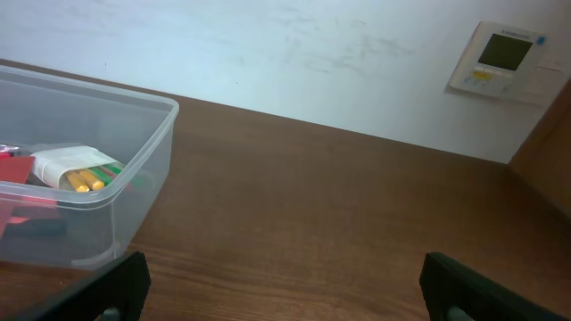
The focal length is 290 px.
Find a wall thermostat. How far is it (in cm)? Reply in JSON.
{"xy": [494, 72], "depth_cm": 56.6}
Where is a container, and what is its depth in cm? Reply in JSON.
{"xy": [58, 110], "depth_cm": 34.5}
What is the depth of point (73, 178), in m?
0.288
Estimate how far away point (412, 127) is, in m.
0.638
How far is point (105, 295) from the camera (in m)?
0.073
